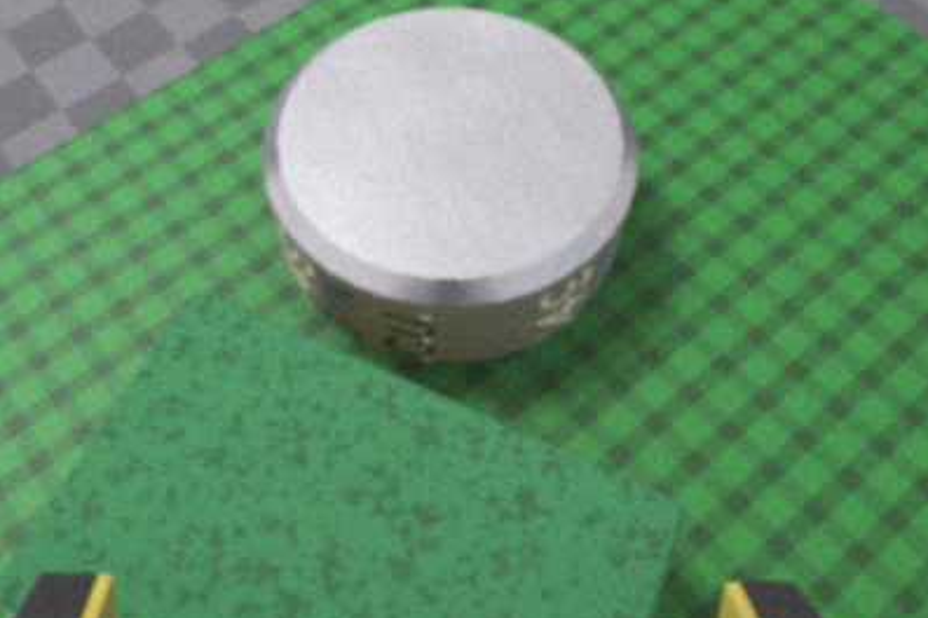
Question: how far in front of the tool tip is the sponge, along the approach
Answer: 0.6 inches

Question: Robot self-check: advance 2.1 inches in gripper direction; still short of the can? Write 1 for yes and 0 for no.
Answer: 1

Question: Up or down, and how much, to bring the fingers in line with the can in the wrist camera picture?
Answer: Up: 1.8 inches

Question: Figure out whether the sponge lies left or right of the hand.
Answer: Left

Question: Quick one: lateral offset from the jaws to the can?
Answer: Right: 0.4 inches

